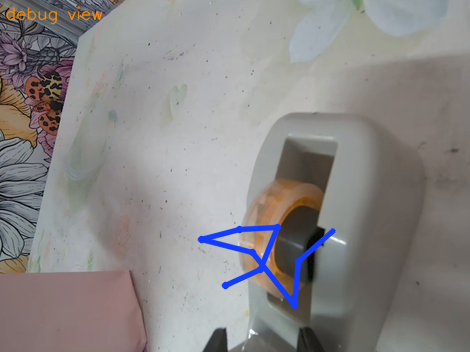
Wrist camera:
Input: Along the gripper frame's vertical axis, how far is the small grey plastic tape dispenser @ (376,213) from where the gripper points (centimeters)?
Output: 4.7 cm up
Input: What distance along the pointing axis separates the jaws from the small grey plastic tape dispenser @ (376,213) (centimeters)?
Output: 0.8 cm
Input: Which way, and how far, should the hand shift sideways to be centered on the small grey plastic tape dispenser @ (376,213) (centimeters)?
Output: 3.8 cm right
